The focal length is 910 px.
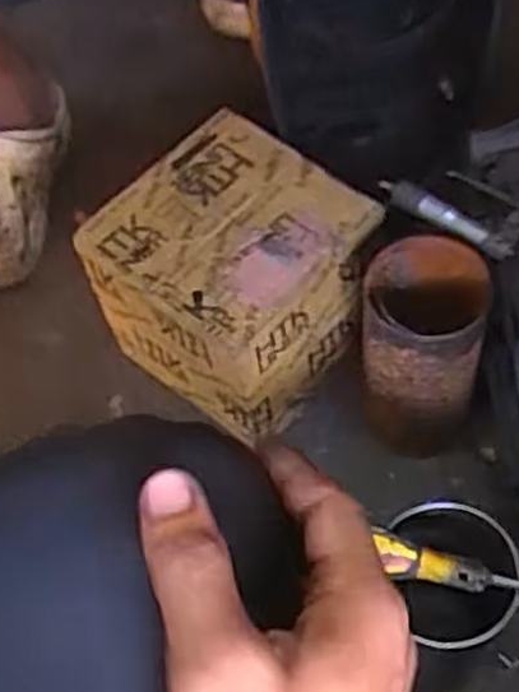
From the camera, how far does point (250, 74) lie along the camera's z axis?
1.292 metres

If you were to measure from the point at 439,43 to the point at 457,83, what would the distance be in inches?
1.82

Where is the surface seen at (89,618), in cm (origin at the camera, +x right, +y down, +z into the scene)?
(-4.7, 7.5, 24.9)

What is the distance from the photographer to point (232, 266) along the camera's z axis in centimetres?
74.1

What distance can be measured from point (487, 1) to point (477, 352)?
28.8 cm

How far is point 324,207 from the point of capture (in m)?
0.758

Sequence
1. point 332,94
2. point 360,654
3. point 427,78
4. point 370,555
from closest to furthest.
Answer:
point 360,654
point 370,555
point 427,78
point 332,94

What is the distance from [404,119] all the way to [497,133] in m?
0.283

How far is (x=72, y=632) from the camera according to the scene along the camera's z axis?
9.85 inches

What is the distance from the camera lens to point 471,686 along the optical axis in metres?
0.692

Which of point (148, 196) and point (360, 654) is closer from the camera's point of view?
point (360, 654)

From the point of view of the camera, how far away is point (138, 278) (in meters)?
0.746

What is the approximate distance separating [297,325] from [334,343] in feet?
0.302

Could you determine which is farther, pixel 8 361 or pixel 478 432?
pixel 8 361

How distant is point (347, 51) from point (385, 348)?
0.342m

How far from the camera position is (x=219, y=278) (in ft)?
2.420

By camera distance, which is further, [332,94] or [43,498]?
[332,94]

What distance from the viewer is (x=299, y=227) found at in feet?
2.464

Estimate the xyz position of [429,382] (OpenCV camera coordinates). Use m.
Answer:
(0.134, 0.029, 0.708)

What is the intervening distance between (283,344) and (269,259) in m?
0.068

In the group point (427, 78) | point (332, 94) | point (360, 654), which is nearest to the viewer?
point (360, 654)

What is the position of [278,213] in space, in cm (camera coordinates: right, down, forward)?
(1.7, -10.6, 76.5)

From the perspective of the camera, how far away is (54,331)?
0.979 metres
